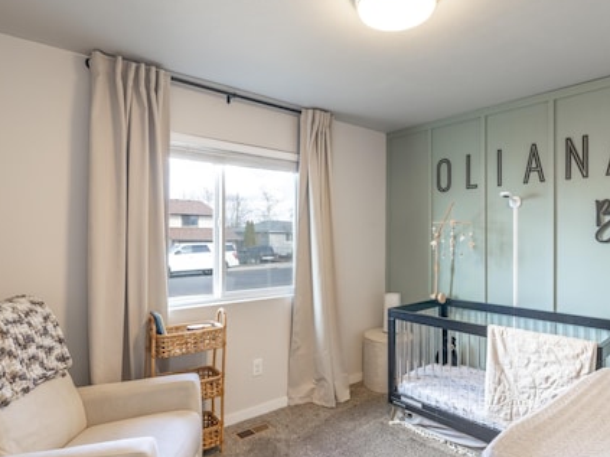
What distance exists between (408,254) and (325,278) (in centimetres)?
94

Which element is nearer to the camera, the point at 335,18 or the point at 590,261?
the point at 335,18

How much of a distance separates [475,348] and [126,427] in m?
2.38

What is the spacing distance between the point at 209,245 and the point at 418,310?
1685mm

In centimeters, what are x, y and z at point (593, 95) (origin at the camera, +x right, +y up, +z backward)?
(189, 86, -238)

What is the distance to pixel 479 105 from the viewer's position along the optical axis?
2907 millimetres

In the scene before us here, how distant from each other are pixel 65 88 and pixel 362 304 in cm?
268

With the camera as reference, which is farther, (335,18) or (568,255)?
(568,255)

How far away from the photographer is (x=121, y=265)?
2241 millimetres

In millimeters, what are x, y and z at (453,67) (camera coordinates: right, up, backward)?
(895, 959, -2258)

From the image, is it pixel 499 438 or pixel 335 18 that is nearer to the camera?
pixel 499 438

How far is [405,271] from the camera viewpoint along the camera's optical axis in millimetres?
3514

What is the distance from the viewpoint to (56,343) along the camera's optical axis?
6.23ft

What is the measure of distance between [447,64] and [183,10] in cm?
144

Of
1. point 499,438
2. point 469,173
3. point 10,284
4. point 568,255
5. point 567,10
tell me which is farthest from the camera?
point 469,173

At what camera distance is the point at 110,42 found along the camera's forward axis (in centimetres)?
215

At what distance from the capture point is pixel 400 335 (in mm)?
2628

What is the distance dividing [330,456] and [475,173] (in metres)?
2.30

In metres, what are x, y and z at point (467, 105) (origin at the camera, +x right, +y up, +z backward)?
(1.27, 0.95, -2.91)

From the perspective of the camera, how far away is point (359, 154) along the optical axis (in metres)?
3.52

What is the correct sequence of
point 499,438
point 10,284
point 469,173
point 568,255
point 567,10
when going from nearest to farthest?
point 499,438, point 567,10, point 10,284, point 568,255, point 469,173

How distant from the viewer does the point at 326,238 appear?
3080 mm

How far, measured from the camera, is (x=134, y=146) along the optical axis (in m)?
2.30
